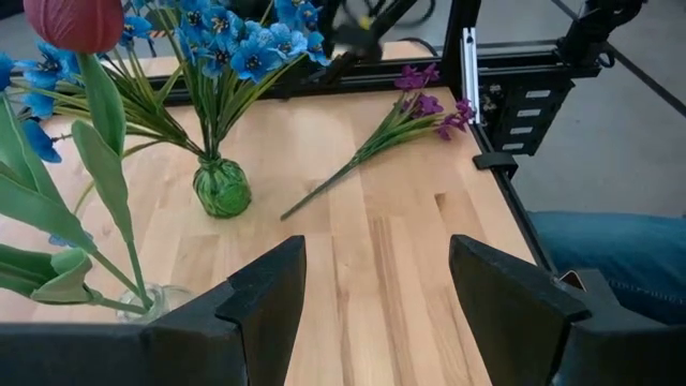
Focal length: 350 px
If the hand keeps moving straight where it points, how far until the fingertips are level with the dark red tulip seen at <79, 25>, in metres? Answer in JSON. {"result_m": 0.060}
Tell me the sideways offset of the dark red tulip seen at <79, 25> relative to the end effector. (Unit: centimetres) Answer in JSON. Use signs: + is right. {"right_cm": -12.0}
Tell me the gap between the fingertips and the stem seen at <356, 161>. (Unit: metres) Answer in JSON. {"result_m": 0.400}
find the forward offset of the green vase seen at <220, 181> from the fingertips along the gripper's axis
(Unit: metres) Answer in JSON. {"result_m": 0.300}
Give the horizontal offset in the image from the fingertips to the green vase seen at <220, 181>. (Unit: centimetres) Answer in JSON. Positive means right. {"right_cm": -16.2}
